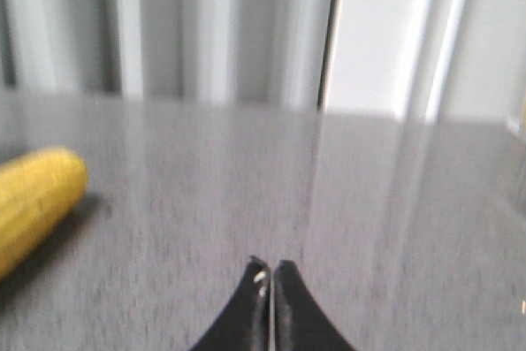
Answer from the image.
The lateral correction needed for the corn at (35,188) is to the left.
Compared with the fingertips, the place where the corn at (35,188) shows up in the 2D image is higher.
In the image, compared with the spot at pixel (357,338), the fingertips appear higher.
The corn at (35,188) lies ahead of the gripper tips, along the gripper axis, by 152 millimetres.
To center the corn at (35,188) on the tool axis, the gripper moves 145 millimetres left and 33 millimetres down.
